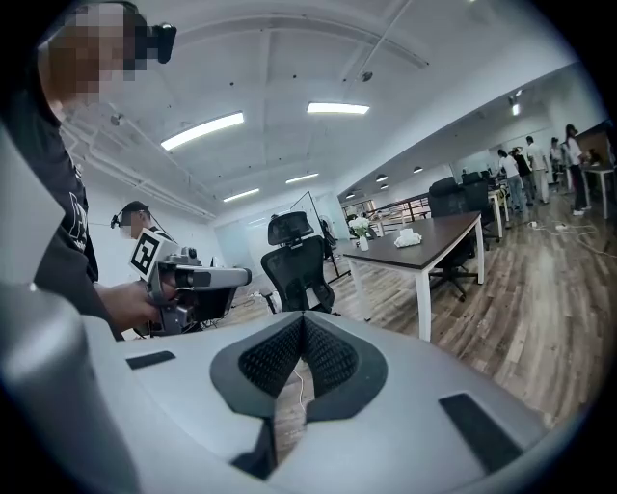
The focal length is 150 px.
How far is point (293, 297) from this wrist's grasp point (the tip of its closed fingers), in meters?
1.114

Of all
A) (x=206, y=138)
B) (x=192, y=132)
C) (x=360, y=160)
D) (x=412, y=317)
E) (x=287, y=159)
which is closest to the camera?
(x=412, y=317)

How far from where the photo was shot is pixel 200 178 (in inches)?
145.68

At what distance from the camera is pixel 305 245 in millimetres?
1104

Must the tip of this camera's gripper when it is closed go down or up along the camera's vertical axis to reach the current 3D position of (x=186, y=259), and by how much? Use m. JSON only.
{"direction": "up", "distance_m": 0.025}

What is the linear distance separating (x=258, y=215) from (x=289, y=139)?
2858mm

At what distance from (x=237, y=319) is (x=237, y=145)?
405.1 centimetres

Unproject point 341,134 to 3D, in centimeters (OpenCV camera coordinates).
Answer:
(113.0, -347.7, 398.9)

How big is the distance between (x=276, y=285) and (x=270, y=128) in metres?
3.728

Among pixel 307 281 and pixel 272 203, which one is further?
pixel 272 203

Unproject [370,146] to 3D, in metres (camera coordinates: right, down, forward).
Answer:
(1.851, -2.785, 3.555)

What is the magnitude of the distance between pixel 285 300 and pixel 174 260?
41.09 inches

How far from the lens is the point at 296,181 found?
5428mm

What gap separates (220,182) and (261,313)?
4374 mm

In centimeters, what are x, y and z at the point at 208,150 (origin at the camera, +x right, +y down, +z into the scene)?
(-240.4, -226.6, 280.5)

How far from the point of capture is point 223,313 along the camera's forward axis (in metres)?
0.208

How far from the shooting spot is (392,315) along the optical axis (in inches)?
49.90

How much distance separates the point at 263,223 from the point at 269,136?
2965mm

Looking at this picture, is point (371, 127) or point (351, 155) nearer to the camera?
point (371, 127)

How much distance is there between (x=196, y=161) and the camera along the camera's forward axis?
2.956 meters

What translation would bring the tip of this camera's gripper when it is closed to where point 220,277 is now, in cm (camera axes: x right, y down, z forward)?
(-11.0, -0.6, 7.0)

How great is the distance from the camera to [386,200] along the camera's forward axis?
19.679ft

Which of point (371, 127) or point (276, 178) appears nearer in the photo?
point (371, 127)

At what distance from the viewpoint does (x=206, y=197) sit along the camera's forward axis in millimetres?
4407

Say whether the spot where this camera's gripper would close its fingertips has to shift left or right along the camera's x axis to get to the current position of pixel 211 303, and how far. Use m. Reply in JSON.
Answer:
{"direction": "left", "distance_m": 0.146}

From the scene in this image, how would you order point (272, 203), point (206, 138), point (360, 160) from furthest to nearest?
1. point (272, 203)
2. point (360, 160)
3. point (206, 138)

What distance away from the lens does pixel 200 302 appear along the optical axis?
19.3 cm
